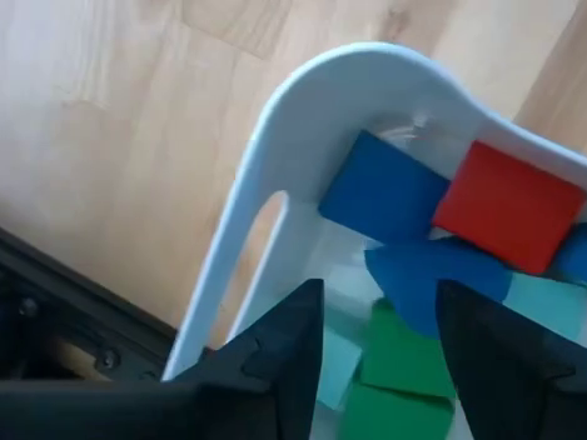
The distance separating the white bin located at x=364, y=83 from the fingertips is 5.5 centimetres.
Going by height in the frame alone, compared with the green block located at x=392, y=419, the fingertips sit higher.
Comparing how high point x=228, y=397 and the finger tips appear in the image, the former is lower.
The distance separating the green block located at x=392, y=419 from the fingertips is 7.0 centimetres.
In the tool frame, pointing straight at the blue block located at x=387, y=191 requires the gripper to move up.
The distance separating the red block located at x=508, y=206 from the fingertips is 5.1 centimetres.
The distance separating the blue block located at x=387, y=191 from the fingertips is 4.2 centimetres.
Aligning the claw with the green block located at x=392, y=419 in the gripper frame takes 1.0 centimetres right and 6.5 centimetres down.
